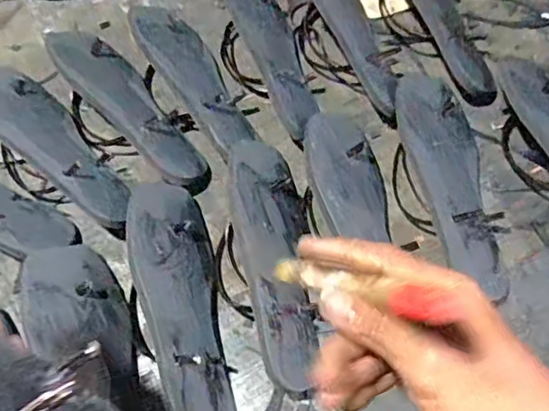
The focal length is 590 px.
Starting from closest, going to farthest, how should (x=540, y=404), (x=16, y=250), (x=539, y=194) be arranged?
(x=540, y=404)
(x=16, y=250)
(x=539, y=194)

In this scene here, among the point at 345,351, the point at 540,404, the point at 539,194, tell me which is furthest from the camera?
the point at 539,194

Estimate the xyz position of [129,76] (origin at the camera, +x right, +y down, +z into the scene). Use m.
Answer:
(-0.168, -0.150, 0.689)

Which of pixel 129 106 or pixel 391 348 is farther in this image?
pixel 129 106

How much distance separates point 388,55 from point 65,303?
1.460 feet

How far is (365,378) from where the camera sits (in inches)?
12.27

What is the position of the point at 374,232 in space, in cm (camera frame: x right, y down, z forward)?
(9.8, 2.7, 57.2)

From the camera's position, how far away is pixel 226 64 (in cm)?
71.2

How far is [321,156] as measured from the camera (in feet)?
1.95

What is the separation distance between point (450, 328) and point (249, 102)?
18.12 inches

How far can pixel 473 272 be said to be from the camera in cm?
55.7

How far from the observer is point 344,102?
2.278ft

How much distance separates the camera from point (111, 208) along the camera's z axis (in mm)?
603

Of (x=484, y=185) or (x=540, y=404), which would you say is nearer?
(x=540, y=404)

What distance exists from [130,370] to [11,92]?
0.34 meters

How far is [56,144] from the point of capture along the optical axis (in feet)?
2.08

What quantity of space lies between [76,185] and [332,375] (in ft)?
1.28

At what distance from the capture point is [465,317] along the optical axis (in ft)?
0.90

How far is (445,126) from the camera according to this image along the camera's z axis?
2.088 ft

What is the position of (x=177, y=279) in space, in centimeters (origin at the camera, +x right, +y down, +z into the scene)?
(-9.1, 7.0, 54.7)

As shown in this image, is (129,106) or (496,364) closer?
(496,364)

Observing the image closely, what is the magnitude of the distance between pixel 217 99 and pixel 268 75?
0.202 ft

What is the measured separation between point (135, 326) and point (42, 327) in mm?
88
